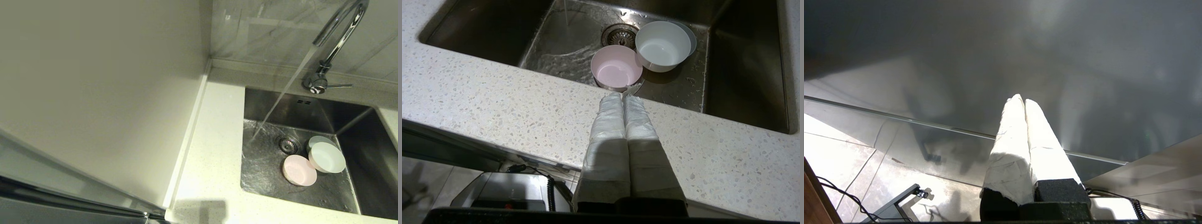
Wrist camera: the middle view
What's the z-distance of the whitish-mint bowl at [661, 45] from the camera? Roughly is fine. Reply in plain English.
The range from the camera to the whitish-mint bowl at [661, 45] is 530 mm.
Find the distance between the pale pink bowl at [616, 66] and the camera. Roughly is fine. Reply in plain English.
From the lens, the pale pink bowl at [616, 66] is about 537 mm away.
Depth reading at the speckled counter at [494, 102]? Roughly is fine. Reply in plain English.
The camera sees the speckled counter at [494, 102] at a depth of 240 mm.
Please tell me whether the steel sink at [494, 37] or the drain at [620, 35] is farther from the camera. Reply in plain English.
Out of the steel sink at [494, 37] and the drain at [620, 35], the one further from the camera is the drain.
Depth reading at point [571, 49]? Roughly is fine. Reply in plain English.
The distance from the camera to point [571, 49] comes out to 561 mm.
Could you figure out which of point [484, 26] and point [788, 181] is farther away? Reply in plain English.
Looking at point [484, 26] and point [788, 181], the one further back is point [484, 26].
